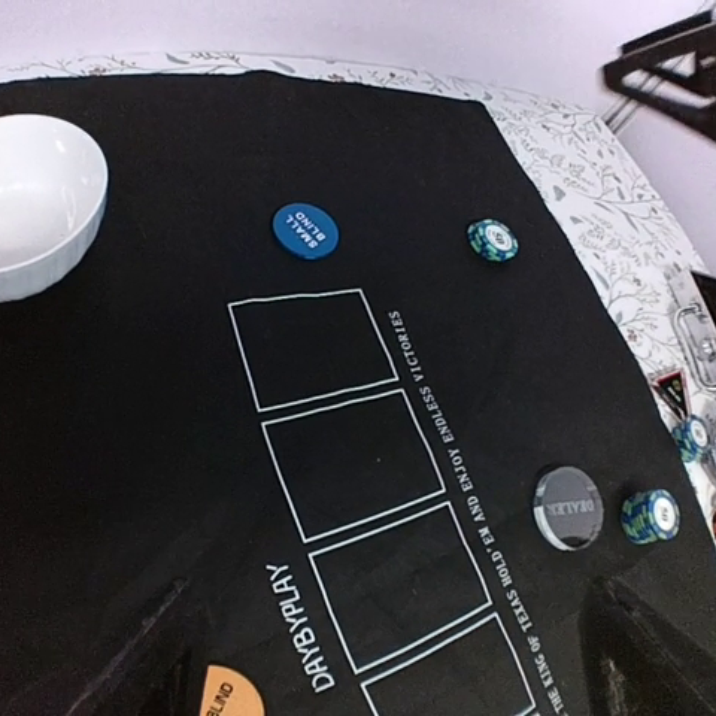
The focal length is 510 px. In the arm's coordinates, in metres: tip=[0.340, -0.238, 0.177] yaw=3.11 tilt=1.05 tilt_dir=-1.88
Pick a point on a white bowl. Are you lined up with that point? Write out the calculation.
White bowl: at (15, 185)
Spot straight below the gripper: (251, 613)
Error right in the picture ≈ -0.188 m
Error up in the picture ≈ 0.203 m
Picture right, in the arm's axes = (cos(yaw), sin(yaw)) = (cos(3.11), sin(3.11)) = (-1.000, 0.032)
Picture up, in the arm's axes = (-sin(yaw), cos(yaw)) = (-0.032, -1.000)
Move = error right * picture right + error up * picture up = -0.188 * (-1.000, 0.032) + 0.203 * (-0.032, -1.000) = (0.182, -0.209) m
Target = tip + move = (0.340, -0.238) + (0.182, -0.209) = (0.522, -0.447) m
Distance to move = sqrt(0.182^2 + (-0.209)^2) = 0.277 m
Lined up (within 0.02 m)? 0.277 >= 0.02, so no
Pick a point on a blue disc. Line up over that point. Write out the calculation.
Blue disc: at (306, 231)
Spot straight below the gripper: (251, 613)
Error right in the picture ≈ 0.006 m
Error up in the picture ≈ 0.248 m
Picture right, in the arm's axes = (cos(yaw), sin(yaw)) = (cos(3.11), sin(3.11)) = (-1.000, 0.032)
Picture up, in the arm's axes = (-sin(yaw), cos(yaw)) = (-0.032, -1.000)
Move = error right * picture right + error up * picture up = 0.006 * (-1.000, 0.032) + 0.248 * (-0.032, -1.000) = (-0.014, -0.248) m
Target = tip + move = (0.340, -0.238) + (-0.014, -0.248) = (0.326, -0.486) m
Distance to move = sqrt((-0.014)^2 + (-0.248)^2) = 0.248 m
Lined up before the move (within 0.02 m)? 0.248 >= 0.02, so no
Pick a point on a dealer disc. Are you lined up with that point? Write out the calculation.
Dealer disc: at (569, 506)
Spot straight below the gripper: (251, 613)
Error right in the picture ≈ 0.209 m
Error up in the picture ≈ 0.075 m
Picture right, in the arm's axes = (cos(yaw), sin(yaw)) = (cos(3.11), sin(3.11)) = (-1.000, 0.032)
Picture up, in the arm's axes = (-sin(yaw), cos(yaw)) = (-0.032, -1.000)
Move = error right * picture right + error up * picture up = 0.209 * (-1.000, 0.032) + 0.075 * (-0.032, -1.000) = (-0.211, -0.068) m
Target = tip + move = (0.340, -0.238) + (-0.211, -0.068) = (0.129, -0.306) m
Distance to move = sqrt((-0.211)^2 + (-0.068)^2) = 0.222 m
Lined up (within 0.02 m)? 0.222 >= 0.02, so no
